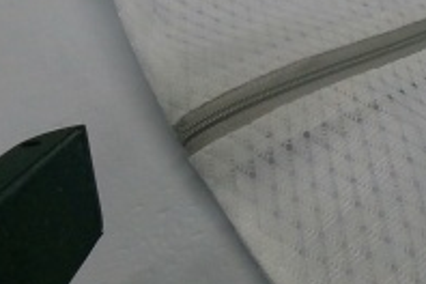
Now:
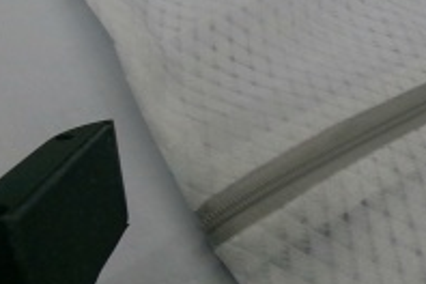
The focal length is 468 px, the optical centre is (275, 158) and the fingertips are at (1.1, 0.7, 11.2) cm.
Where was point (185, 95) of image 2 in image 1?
[170, 32]
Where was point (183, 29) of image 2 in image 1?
out of view
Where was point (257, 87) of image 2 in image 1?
[235, 28]
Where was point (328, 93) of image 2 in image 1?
[299, 35]
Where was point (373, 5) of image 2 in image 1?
out of view
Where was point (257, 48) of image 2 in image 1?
out of view
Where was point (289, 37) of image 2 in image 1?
out of view
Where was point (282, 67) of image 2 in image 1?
[260, 14]
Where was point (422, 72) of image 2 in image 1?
[387, 22]
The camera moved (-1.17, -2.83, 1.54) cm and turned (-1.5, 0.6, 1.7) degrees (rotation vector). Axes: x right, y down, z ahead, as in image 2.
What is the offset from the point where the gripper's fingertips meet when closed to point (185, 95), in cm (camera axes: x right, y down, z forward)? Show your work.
Match in image 1: (170, 32)
Lens distortion: small
Without the rotation = (170, 32) rotated by (1.5, -0.6, -1.7) degrees = (160, 22)
Disparity in y = 22 - 95 = -73 px
Pixels from centre = 22 - 158 = -136 px
Depth = (focal length * move down - pixels from centre * move ahead) / disparity = (468 * (-2.83) - (-136) * 1.54) / (-73) = (-1324.44 - (-209.44)) / (-73) = -1115 / (-73) = 15.3 cm
Right of the camera = (x - centre x) * depth / focal length = (185 - 275) * 15.3 / 468 = -2.9 cm
Down from the camera = (y - centre y) * depth / focal length = (95 - 158) * 15.3 / 468 = -2.1 cm
Offset = (right, down, depth) - fingertips = (-2.9, -2.1, 15.3) - (1.1, 0.7, 11.2) = (-4.0, -2.8, 4.1) cm
Between the fingers? no
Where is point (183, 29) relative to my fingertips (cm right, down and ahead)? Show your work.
Match in image 1: out of view, so can't triangulate
Depth ≈ 16.1 cm
Right of the camera = (x - centre x) * depth / focal length = (183 - 275) * 16.1 / 468 = -3.2 cm
Down from the camera = (y - centre y) * depth / focal length = (29 - 158) * 16.1 / 468 = -4.4 cm
Offset = (right, down, depth) - fingertips = (-3.2, -4.4, 16.1) - (1.1, 0.7, 11.2) = (-4.3, -5.1, 4.9) cm
Between the fingers? no
